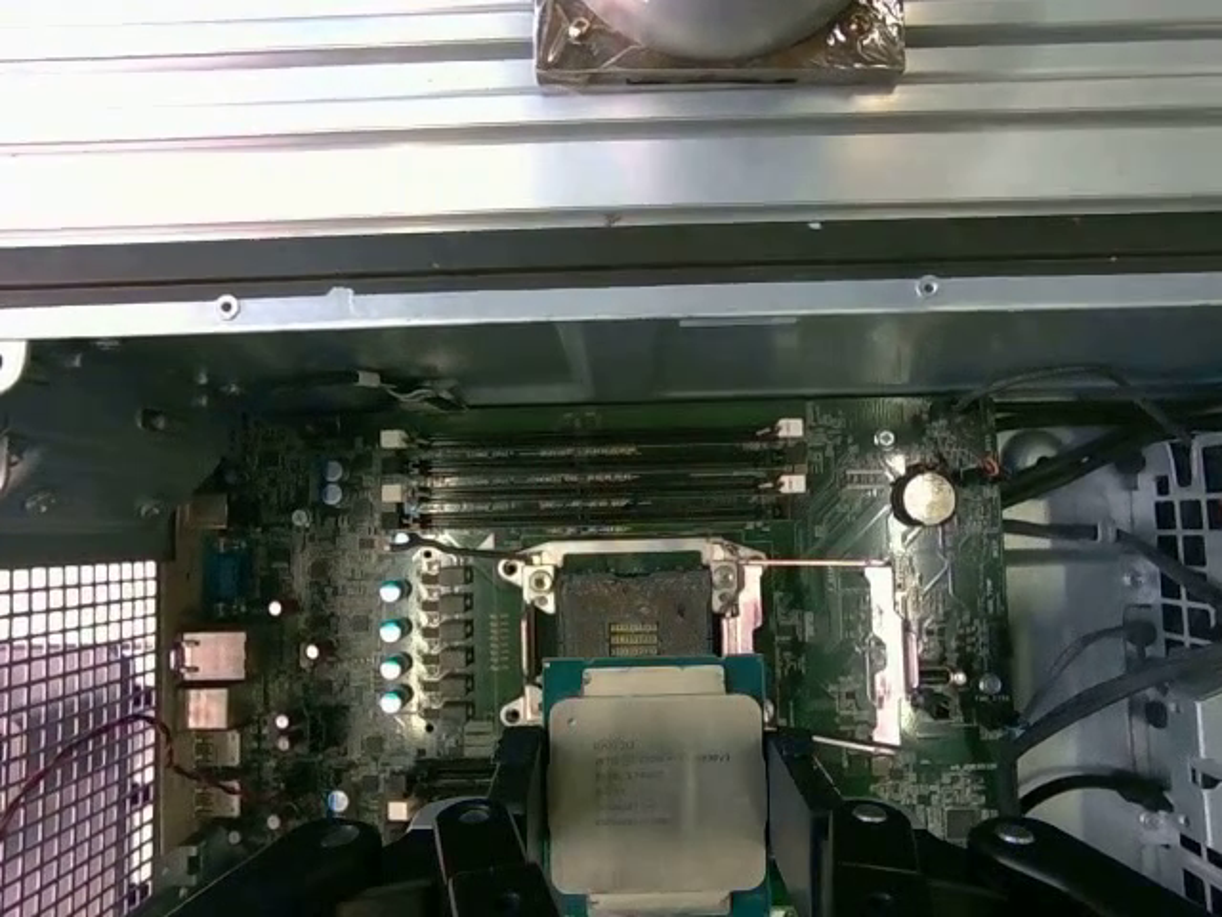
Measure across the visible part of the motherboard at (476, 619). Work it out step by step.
Physical span ≈ 30.7 cm
Opposite edges: (188, 619), (1005, 619)
Apparent span = 1005 − 188 = 817 px
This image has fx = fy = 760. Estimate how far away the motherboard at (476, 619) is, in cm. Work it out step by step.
Distance from the camera = focal length × physical span / apparent span = 760 × 30.7 / 817 = 28.6 cm
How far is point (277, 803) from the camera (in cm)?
28.1
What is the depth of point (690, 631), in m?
0.29
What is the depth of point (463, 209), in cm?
32.7
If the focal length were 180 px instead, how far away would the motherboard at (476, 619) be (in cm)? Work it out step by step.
Distance from the camera = focal length × physical span / apparent span = 180 × 30.7 / 817 = 6.8 cm
